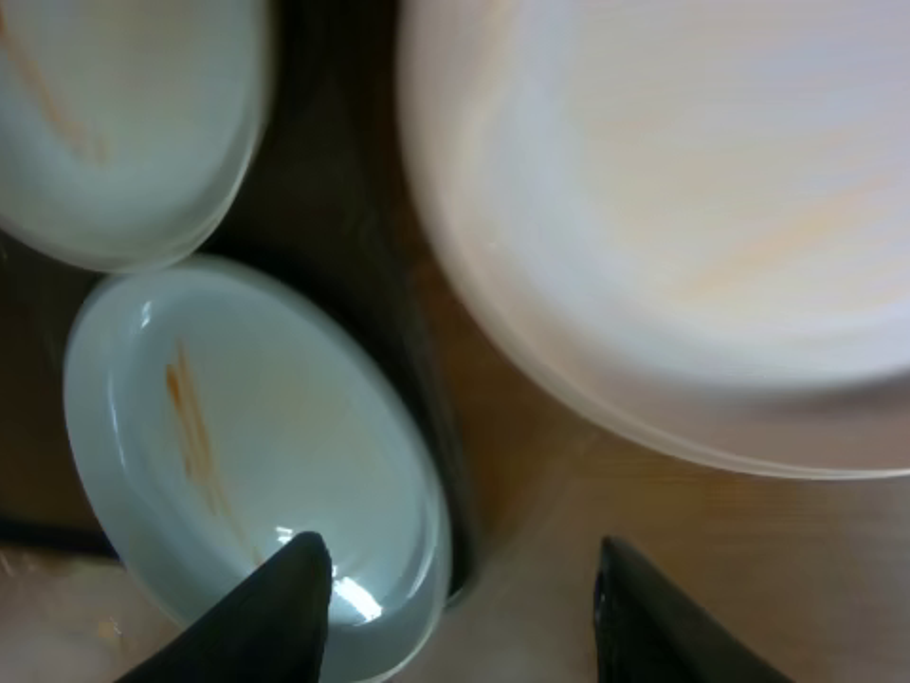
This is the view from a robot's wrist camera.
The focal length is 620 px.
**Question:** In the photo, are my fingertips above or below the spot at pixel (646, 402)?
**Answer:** below

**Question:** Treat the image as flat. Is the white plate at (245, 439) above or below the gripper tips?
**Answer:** above

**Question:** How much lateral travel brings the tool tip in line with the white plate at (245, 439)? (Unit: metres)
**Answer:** left 0.096 m

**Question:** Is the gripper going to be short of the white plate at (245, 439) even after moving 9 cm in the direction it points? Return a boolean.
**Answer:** true

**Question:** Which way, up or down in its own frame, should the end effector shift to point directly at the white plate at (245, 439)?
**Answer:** down

